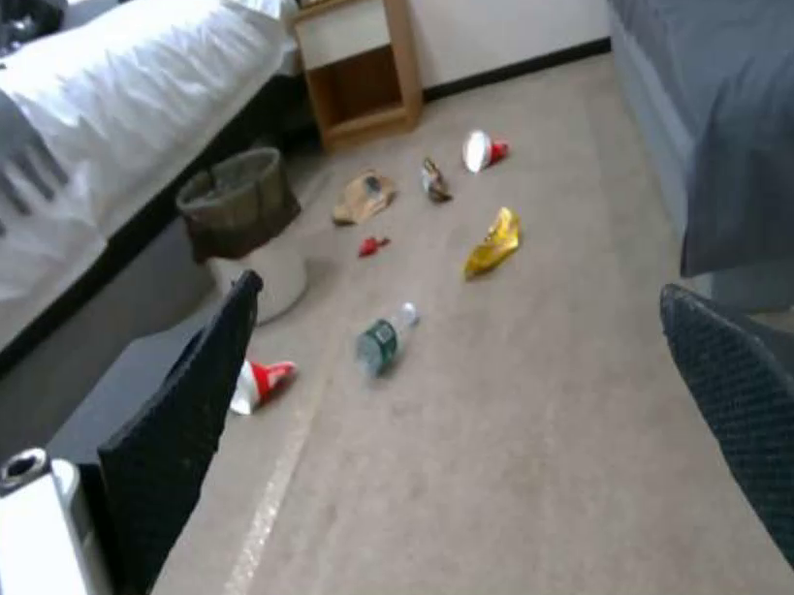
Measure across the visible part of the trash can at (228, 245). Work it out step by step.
Real size ≈ 21.6 cm
Opposite edges: (195, 257), (288, 224)
Size in the image = sqrt((288 - 195)^2 + (257 - 224)^2) = 99 px
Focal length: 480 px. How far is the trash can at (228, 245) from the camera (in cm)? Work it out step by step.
Distance = focal length * real size / size in the image = 480 * 21.6 / 99 = 104.7 cm
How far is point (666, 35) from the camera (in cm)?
81.8
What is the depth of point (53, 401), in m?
1.004
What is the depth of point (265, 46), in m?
1.647
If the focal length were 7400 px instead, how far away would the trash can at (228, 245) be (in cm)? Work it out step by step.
Distance = focal length * real size / size in the image = 7400 * 21.6 / 99 = 1614.5 cm
